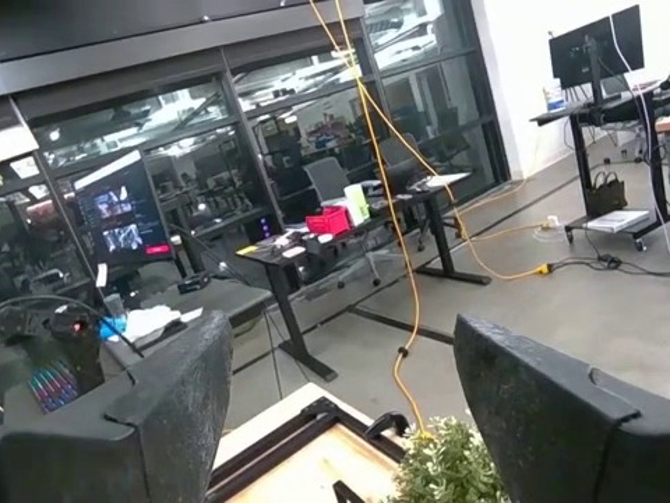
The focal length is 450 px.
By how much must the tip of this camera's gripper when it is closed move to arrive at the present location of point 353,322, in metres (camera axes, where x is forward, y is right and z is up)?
(3.326, 0.134, -0.514)

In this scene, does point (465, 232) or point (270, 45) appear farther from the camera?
point (465, 232)

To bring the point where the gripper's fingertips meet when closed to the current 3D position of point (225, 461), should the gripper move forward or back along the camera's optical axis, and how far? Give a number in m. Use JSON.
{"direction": "forward", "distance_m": 0.737}

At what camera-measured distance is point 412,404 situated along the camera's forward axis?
2.304 m

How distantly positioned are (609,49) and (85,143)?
3668 millimetres

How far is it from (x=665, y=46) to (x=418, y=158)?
328.5 cm

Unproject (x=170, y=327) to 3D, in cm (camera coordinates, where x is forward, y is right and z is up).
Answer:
(128.3, -47.6, -22.1)

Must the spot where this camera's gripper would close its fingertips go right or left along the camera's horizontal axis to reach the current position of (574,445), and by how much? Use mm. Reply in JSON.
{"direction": "right", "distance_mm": 31}

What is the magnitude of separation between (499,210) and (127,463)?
5233 mm

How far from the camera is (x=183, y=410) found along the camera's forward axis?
7.1 cm

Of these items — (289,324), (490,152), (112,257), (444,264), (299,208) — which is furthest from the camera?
(490,152)

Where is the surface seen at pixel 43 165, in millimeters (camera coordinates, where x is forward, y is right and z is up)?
(3124, -2104, 621)

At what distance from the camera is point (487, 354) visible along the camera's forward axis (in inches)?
3.58

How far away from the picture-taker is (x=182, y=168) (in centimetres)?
367.2

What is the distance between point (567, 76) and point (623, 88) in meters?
0.353

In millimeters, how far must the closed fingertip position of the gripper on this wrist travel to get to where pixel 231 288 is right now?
1461

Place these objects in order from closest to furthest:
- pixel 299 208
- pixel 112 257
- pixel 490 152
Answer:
pixel 112 257 < pixel 299 208 < pixel 490 152

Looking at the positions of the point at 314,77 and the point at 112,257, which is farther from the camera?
the point at 314,77

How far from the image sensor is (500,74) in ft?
17.488

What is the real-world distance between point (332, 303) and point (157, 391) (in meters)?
3.804

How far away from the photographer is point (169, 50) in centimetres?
339.5

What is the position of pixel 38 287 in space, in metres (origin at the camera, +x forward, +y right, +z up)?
(3.188, -2.189, -0.263)

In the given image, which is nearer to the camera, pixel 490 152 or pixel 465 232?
pixel 465 232

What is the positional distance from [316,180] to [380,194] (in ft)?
2.284

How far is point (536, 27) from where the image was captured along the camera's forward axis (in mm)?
5289

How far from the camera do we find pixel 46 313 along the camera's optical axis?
63.2 cm

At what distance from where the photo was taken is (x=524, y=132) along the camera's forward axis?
561.2 centimetres
